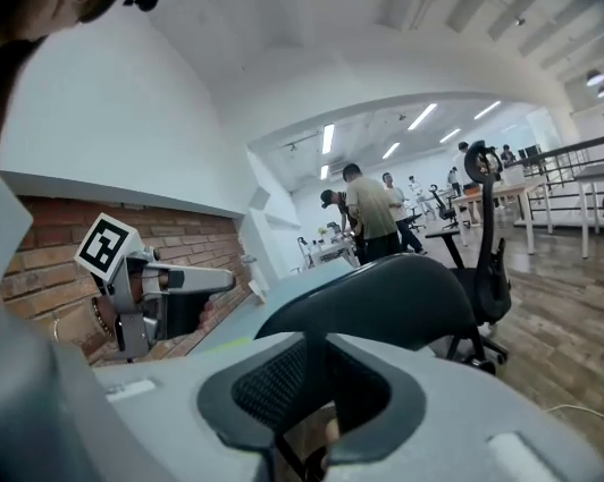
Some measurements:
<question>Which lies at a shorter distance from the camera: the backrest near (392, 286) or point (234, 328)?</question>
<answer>The backrest near (392, 286)</answer>
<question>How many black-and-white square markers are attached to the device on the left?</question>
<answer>There is one black-and-white square marker on it.</answer>
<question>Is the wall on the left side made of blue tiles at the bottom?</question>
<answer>No, that part is reddish-brown brick.</answer>
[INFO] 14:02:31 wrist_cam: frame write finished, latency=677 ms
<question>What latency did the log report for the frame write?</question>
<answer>677 ms</answer>
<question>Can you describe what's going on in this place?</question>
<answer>This is a bright, white-walled workspace with a wooden-look floor, long ceiling lights and a section of brick wall. Several people are standing around tables in the background, while black office chairs are nearby. In the foreground are dark gripper jaws, and on the left a hand holds a device with a square marker.</answer>
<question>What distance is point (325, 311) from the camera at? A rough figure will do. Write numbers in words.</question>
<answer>Twenty-five centimetres</answer>
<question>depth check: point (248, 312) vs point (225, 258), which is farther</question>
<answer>Point (225, 258)</answer>
